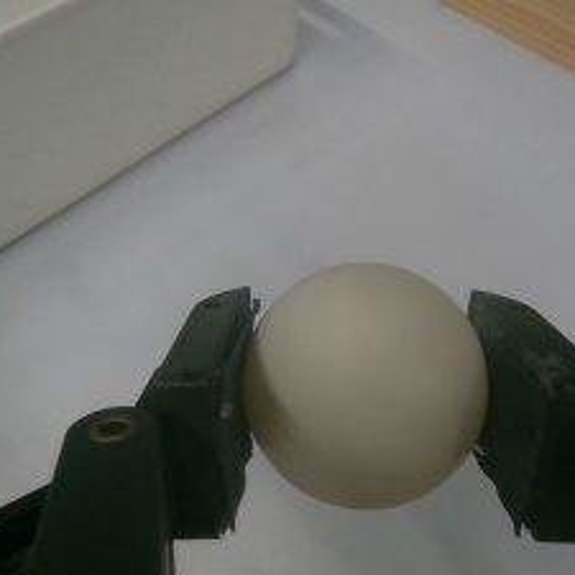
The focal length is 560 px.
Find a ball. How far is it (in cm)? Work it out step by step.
Position in the image: (366, 376)
Edge pixels: (365, 264), (365, 507)
Size in pixels = 507 - 264 = 243 px
Real size ≈ 3.8 cm
Distance from the camera = focal length · real size / size in pixels = 560 · 3.8 / 243 = 8.8 cm
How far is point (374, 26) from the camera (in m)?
0.339
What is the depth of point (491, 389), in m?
0.087
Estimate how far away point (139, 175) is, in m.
0.282
